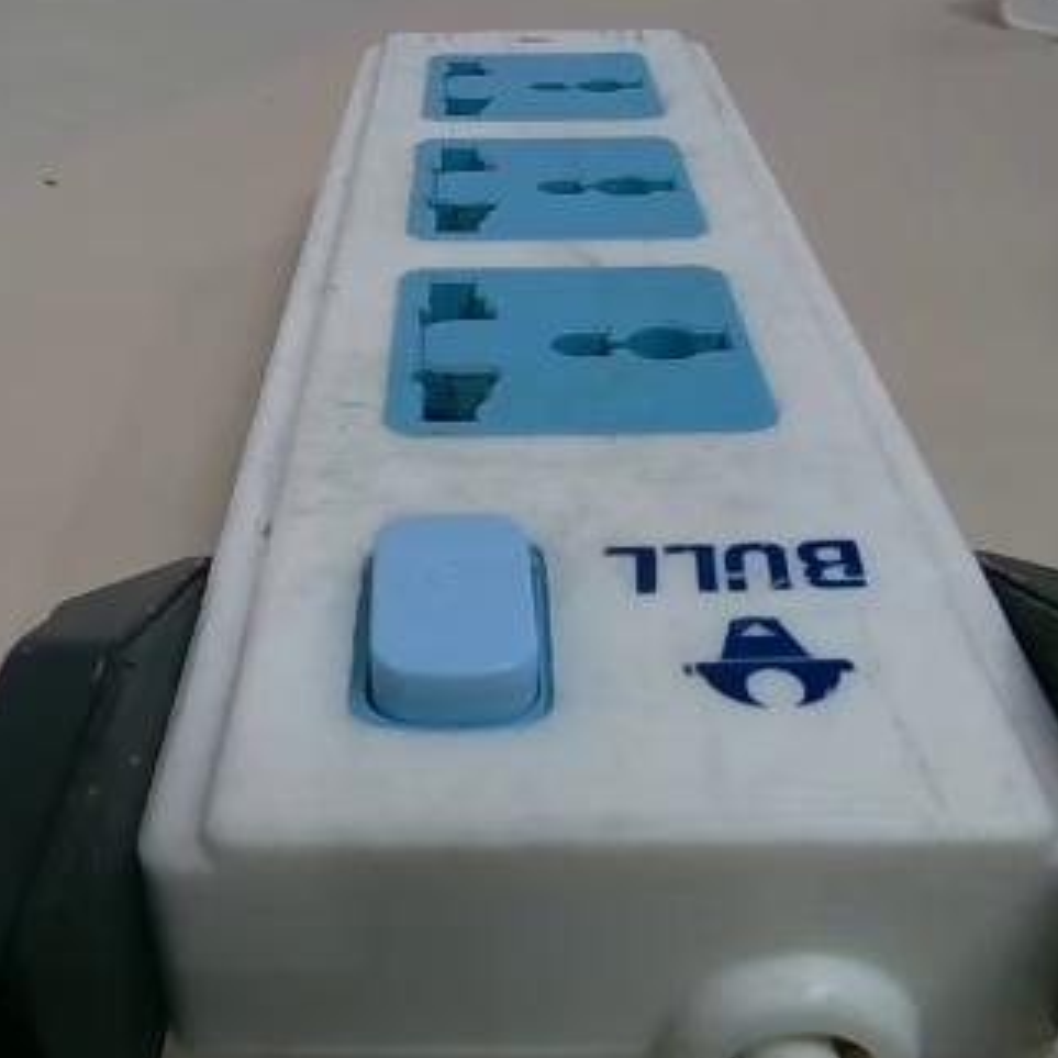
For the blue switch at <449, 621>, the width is 1.2 cm.
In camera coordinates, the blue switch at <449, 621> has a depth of 8.1 cm.
